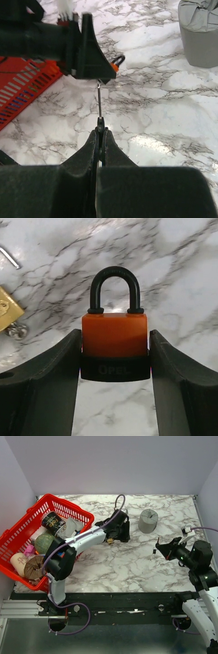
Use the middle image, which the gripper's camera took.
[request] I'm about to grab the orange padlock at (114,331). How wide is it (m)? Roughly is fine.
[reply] about 0.04 m
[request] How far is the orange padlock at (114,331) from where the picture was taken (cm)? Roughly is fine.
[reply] about 13 cm
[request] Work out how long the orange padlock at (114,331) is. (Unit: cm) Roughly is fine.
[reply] about 7 cm
